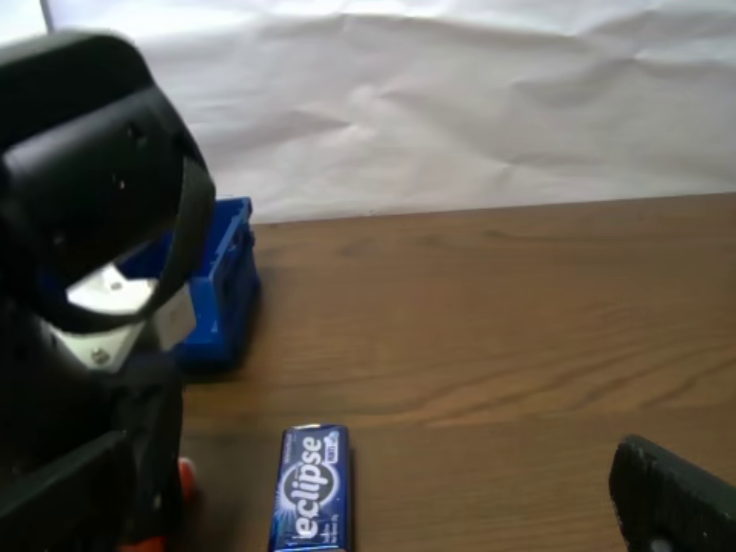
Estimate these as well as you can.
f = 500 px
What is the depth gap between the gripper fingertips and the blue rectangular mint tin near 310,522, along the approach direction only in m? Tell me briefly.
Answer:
0.087 m forward.
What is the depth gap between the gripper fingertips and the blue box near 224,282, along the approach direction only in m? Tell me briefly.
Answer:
0.248 m forward.
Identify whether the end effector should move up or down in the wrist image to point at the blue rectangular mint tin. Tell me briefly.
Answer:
Down.
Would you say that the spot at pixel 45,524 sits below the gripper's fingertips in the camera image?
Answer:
Yes.
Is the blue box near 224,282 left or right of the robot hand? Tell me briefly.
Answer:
Confirmed: left.
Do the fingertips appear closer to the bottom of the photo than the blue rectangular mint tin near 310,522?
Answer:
No.
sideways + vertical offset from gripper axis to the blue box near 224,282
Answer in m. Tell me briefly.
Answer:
The gripper should go 0.117 m left and 0.102 m down.
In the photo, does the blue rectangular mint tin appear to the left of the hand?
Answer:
yes
